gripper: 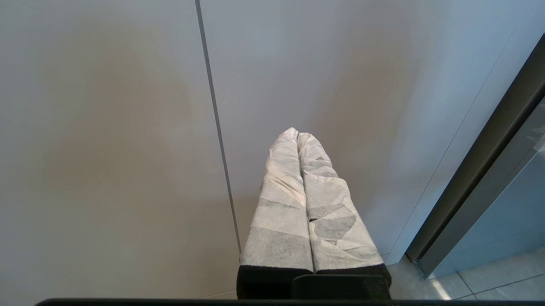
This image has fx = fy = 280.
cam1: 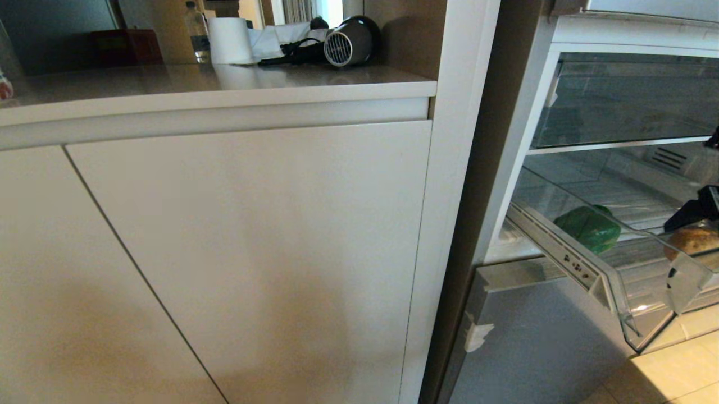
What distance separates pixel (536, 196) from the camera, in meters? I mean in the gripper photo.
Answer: 0.627 metres
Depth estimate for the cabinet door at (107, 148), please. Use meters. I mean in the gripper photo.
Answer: 0.385 metres
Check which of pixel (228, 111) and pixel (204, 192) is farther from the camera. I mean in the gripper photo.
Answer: pixel (204, 192)
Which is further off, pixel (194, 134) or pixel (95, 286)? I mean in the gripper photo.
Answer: pixel (95, 286)
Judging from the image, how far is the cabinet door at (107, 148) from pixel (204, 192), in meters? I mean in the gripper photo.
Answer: 0.170 metres
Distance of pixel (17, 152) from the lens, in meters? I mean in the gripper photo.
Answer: 0.358 metres
